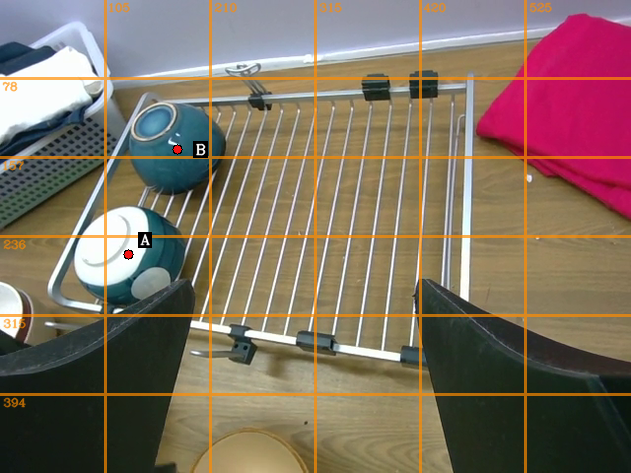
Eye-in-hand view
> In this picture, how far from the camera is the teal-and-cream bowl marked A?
15.2 in
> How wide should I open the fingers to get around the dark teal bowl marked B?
4.4 in
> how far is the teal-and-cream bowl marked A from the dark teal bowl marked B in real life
5.4 in
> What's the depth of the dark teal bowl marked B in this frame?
17.6 in
